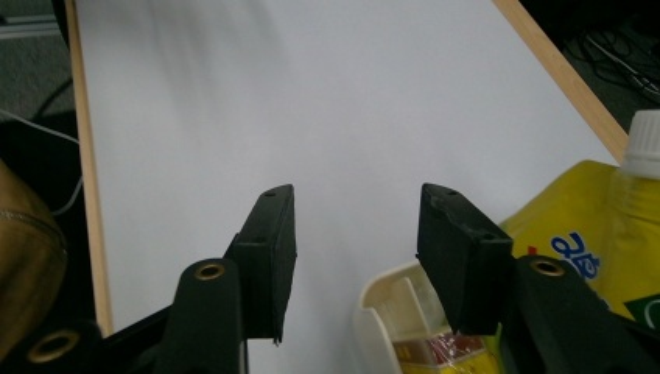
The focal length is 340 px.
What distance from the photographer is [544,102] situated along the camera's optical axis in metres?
0.392

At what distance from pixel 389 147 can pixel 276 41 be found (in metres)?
0.172

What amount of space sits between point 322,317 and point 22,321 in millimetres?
236

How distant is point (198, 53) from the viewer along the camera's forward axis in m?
0.344

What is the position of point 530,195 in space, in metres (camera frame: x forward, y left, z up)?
(0.332, -0.199, -0.007)

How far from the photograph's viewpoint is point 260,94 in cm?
33.5

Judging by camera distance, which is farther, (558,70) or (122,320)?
(558,70)

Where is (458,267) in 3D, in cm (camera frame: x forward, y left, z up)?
(7.8, -3.0, -1.8)

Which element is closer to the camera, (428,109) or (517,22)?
(428,109)

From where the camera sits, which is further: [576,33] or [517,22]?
[576,33]

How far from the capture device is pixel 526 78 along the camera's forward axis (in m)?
0.405

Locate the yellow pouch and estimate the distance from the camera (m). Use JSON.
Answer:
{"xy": [579, 234], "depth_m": 0.141}

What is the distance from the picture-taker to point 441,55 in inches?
15.78

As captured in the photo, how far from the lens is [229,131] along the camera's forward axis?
0.311 m

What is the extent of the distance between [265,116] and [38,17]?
1387 mm

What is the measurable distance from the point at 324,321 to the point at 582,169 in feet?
0.628

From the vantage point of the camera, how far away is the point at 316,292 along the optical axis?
0.262 metres

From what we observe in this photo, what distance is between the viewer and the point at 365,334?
0.205 metres
